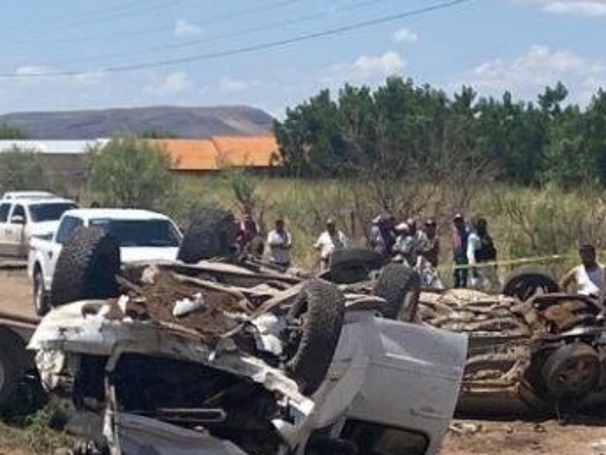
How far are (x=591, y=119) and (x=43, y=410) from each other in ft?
162

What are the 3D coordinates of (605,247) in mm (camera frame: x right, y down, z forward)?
(5456, 365, 30986)

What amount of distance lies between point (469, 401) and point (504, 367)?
53cm

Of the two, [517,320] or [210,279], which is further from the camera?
[517,320]

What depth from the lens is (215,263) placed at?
14.9m

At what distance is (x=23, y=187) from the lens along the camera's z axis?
253ft

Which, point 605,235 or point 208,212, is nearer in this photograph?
point 208,212

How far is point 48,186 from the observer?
76.2m

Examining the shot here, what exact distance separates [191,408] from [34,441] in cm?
167

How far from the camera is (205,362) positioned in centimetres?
1242

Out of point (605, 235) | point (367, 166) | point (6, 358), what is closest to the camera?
point (6, 358)

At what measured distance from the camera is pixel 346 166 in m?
42.9

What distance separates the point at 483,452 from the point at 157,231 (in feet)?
34.4

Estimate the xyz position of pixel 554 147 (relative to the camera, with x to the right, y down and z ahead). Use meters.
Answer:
(9.44, -3.01, 64.62)

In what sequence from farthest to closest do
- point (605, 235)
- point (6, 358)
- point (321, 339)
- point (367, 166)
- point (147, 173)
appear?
point (147, 173), point (367, 166), point (605, 235), point (6, 358), point (321, 339)

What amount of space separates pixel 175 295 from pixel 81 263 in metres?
1.94

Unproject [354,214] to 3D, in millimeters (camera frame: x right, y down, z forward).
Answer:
(1157, -294, 38305)

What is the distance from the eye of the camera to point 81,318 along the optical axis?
12.8 m

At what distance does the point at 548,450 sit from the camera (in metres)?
15.5

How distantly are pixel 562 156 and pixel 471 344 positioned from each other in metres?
46.8

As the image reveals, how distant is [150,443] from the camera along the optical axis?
12.6m

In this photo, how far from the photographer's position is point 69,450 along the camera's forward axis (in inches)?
524

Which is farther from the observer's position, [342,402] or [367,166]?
[367,166]
